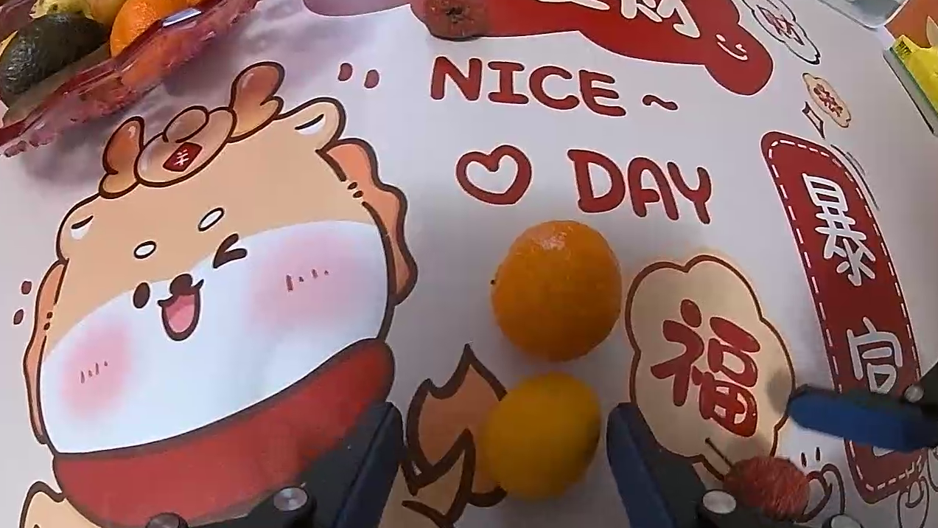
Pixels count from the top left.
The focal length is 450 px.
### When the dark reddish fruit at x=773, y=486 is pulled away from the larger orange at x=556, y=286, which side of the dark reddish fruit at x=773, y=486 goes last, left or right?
left

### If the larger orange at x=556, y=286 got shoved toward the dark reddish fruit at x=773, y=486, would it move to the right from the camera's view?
yes

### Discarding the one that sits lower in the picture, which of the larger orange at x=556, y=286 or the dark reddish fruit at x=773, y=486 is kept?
the larger orange

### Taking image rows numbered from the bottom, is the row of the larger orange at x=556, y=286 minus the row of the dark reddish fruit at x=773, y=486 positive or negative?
positive

